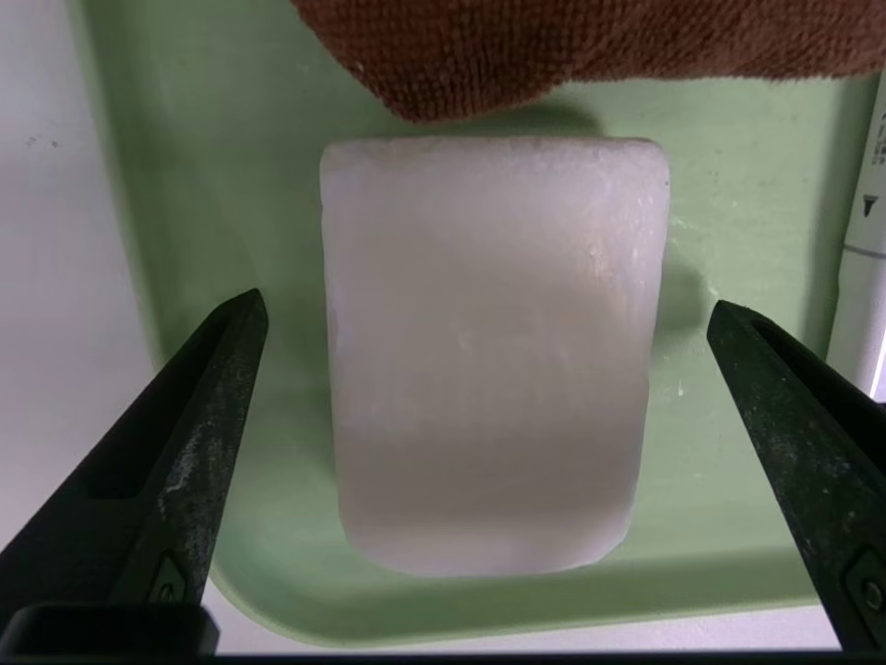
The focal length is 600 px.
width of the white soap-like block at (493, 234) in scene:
56 millimetres.
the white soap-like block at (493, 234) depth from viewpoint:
95 millimetres.
